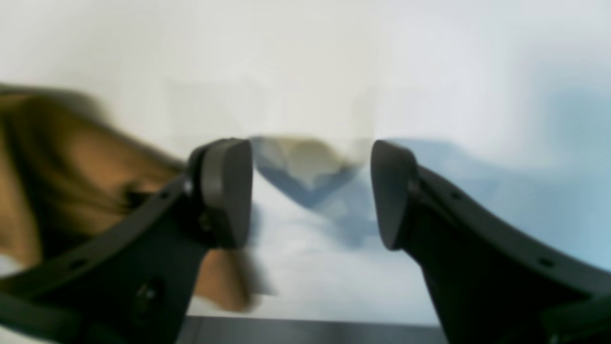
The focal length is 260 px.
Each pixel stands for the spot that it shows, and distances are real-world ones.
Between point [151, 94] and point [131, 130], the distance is 2.5 centimetres.
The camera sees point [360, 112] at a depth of 11.5 centimetres.
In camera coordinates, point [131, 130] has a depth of 12.5 centimetres.
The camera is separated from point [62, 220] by 13.7 centimetres.
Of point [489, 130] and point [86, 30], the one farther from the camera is point [489, 130].
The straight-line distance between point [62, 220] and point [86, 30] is 10.1 centimetres.
